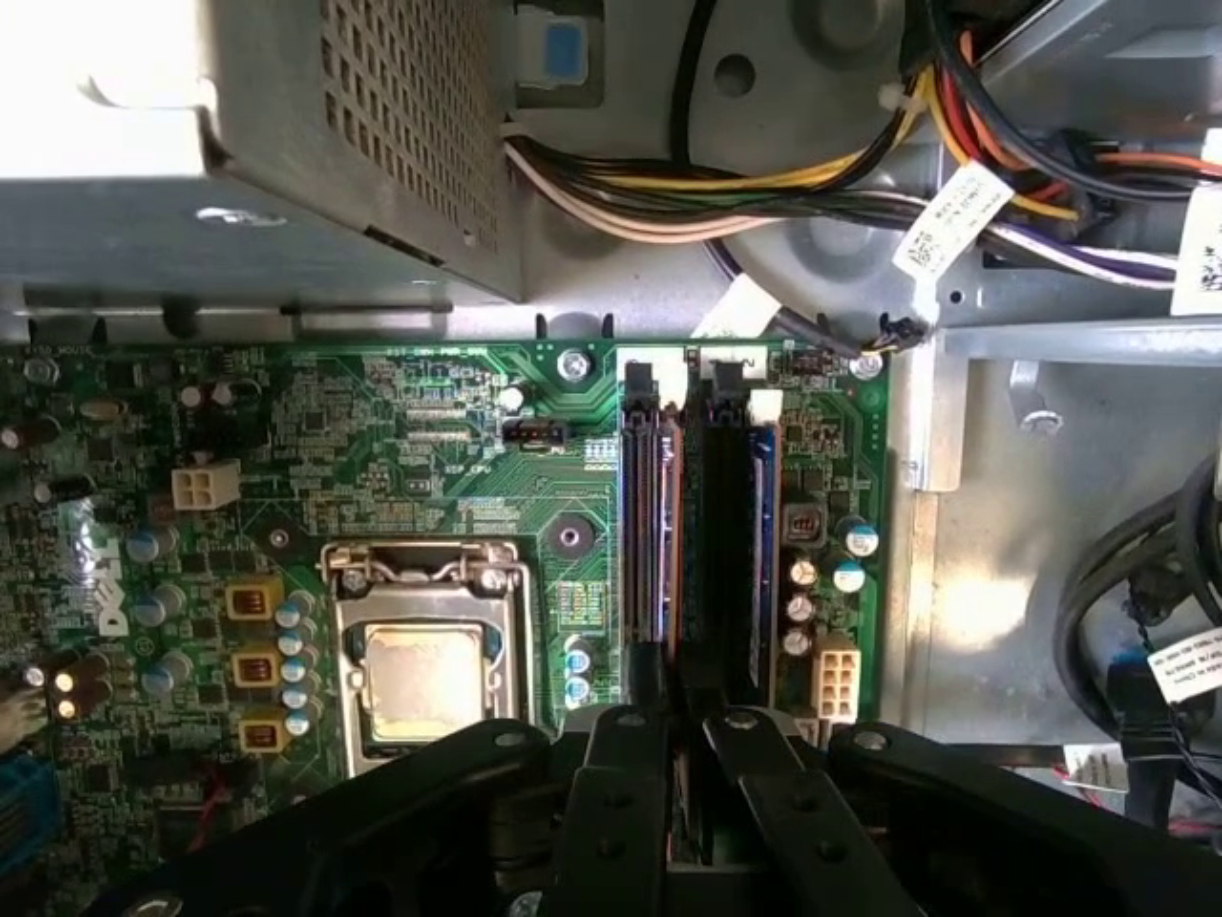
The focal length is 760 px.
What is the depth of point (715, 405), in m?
0.173
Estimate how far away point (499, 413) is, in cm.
18.9
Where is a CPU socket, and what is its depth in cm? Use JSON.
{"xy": [434, 640], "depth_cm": 19.4}
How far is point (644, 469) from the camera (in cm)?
18.2
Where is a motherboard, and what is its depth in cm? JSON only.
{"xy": [291, 562], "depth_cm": 19.6}
